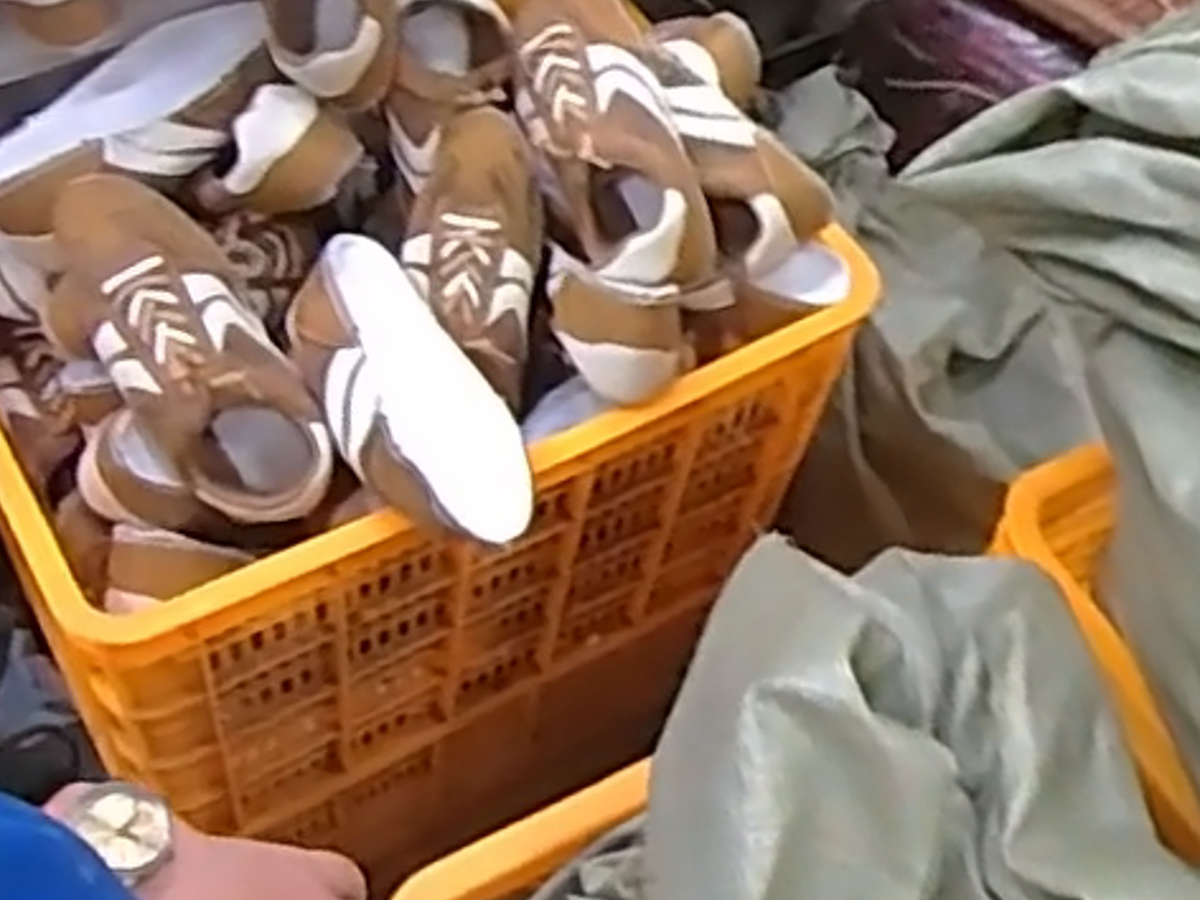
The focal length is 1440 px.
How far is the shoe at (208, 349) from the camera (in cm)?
88.6
